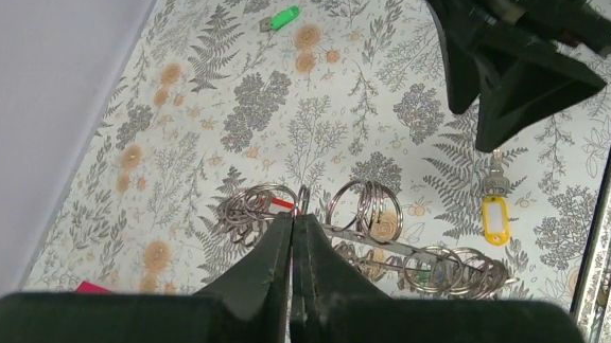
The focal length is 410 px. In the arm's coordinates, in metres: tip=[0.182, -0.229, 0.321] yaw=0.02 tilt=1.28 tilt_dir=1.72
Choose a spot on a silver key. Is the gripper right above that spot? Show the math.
Silver key: at (494, 184)
Where the gripper would land: (416, 293)
Gap right in the picture ≈ 0.088 m
Gap up in the picture ≈ 0.101 m
Picture right, in the arm's axes = (cos(yaw), sin(yaw)) = (cos(0.02), sin(0.02)) = (1.000, 0.020)
Picture up, in the arm's axes = (-sin(yaw), cos(yaw)) = (-0.020, 1.000)
Move = gap right · picture right + gap up · picture up = 0.088 · (1.000, 0.020) + 0.101 · (-0.020, 1.000) = (0.086, 0.103) m
Target = tip + move = (0.182, -0.229) + (0.086, 0.103) = (0.268, -0.126) m
Distance to move = √(0.086² + 0.103²) = 0.134 m
Lined up (within 0.02 m)? 0.134 ≥ 0.02, so no
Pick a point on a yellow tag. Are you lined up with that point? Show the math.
Yellow tag: at (494, 211)
Where the gripper would land: (416, 293)
Gap right in the picture ≈ 0.084 m
Gap up in the picture ≈ 0.074 m
Picture right, in the arm's axes = (cos(yaw), sin(yaw)) = (cos(0.02), sin(0.02)) = (1.000, 0.020)
Picture up, in the arm's axes = (-sin(yaw), cos(yaw)) = (-0.020, 1.000)
Move = gap right · picture right + gap up · picture up = 0.084 · (1.000, 0.020) + 0.074 · (-0.020, 1.000) = (0.083, 0.076) m
Target = tip + move = (0.182, -0.229) + (0.083, 0.076) = (0.265, -0.153) m
Distance to move = √(0.083² + 0.076²) = 0.113 m
Lined up (within 0.02 m)? 0.113 ≥ 0.02, so no
